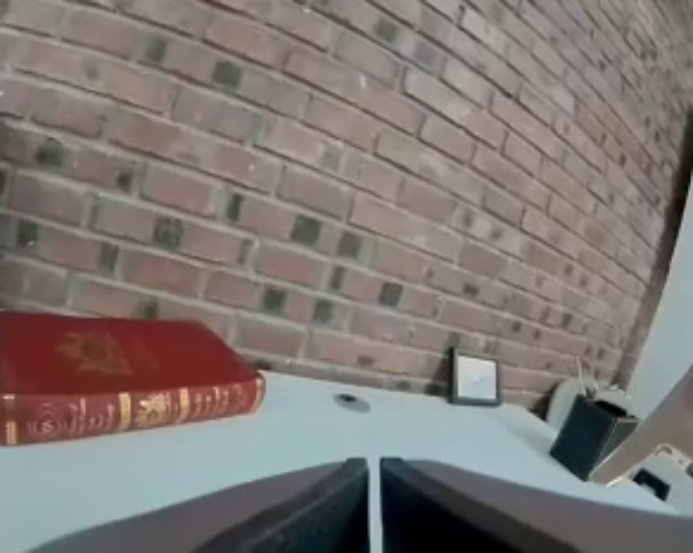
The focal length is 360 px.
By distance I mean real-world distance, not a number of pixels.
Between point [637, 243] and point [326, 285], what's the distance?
0.955m.
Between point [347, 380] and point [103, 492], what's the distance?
0.439m.
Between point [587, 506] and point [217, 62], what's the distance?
0.561m.
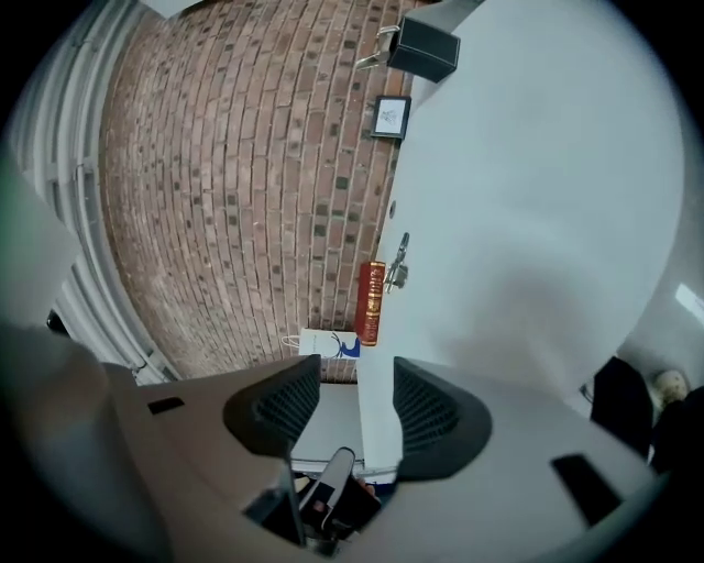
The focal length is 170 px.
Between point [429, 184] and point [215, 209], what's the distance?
0.723m.
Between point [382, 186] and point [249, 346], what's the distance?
1.105m.
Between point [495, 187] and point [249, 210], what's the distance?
0.682m.
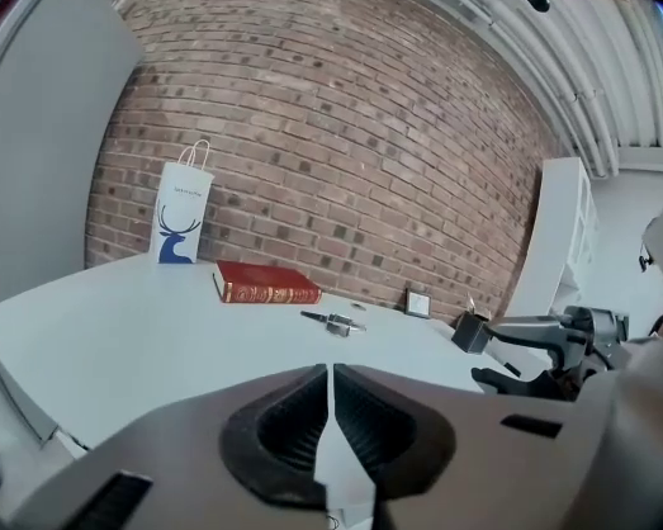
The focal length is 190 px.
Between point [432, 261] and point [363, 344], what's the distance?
0.550m.
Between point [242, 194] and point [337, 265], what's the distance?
0.406m.
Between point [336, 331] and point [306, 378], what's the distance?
0.338m.
